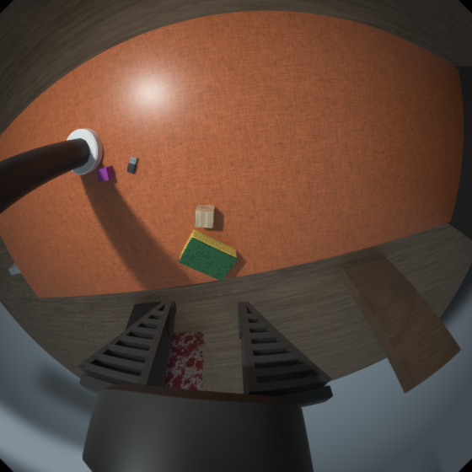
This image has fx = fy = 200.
in-plane offset from the gripper axis to the plug	15.9 cm to the left and 4.1 cm up
the spot at x=126, y=173 relative offset (hand frame)	17.7 cm to the left, 2.7 cm up and 27.4 cm forward
end effector tip to the cube at x=205, y=216 distance	25.3 cm
fingertip-to-cube at x=105, y=174 lateral offset	20.8 cm to the left
the spot at x=234, y=161 L/R of the gripper	right
camera-to-plug distance	31.2 cm
wrist-cam TCP alignment to the spot at x=249, y=135	5.1 cm to the right and 8.0 cm up
